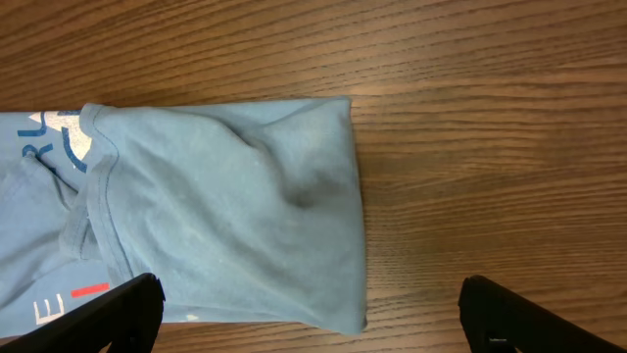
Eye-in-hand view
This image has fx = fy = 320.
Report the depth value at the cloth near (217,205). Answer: Around 26.1 cm.
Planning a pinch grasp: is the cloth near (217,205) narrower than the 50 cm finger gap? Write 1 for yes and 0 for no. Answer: 1
